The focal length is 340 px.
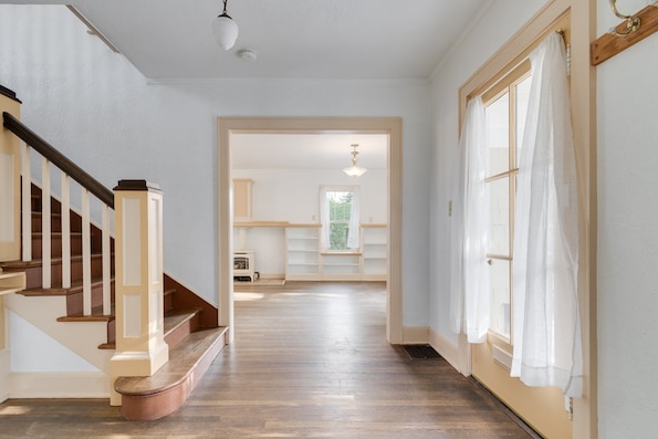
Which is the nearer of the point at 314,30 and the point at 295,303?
the point at 314,30

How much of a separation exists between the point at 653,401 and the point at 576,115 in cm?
112

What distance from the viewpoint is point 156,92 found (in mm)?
3176

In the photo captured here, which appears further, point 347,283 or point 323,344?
point 347,283

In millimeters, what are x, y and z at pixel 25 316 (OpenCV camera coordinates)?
(-2004, 643, 2170)

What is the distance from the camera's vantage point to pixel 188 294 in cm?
321

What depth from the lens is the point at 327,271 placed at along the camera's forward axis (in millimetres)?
7568

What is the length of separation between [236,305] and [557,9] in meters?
4.73

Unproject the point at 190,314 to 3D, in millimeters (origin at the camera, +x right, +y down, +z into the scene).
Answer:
(-1245, 855, 2990)

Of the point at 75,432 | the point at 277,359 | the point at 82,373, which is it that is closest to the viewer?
the point at 75,432

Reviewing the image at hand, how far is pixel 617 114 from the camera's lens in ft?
4.30

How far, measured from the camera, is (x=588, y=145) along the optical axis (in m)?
1.41

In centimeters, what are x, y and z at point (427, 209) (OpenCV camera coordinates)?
(96, -10, 330)

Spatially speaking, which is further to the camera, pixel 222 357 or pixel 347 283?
pixel 347 283

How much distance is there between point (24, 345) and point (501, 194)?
331 cm

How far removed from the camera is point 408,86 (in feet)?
10.8

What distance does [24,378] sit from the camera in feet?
7.14

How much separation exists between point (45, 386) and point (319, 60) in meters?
3.14

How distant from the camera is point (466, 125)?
92.6 inches

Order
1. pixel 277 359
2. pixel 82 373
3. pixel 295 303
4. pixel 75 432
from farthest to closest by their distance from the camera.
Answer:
1. pixel 295 303
2. pixel 277 359
3. pixel 82 373
4. pixel 75 432

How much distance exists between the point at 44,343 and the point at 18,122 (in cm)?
149

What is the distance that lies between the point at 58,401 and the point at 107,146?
2.20 metres

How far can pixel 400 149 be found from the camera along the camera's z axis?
10.7 feet
